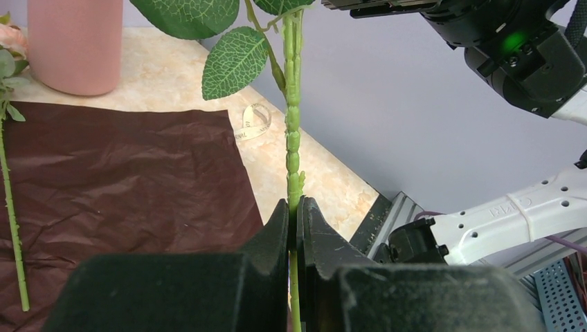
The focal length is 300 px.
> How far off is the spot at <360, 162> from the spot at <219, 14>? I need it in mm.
Just about 694 mm.
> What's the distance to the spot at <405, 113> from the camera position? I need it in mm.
It's roughly 686 mm from the lens.
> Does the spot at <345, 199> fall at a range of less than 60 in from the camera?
yep
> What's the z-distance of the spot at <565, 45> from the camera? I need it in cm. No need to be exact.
The spot at <565, 45> sits about 20 cm away.
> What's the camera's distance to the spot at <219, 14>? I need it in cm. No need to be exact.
Approximately 12 cm.
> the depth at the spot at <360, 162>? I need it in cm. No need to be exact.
78 cm, roughly.
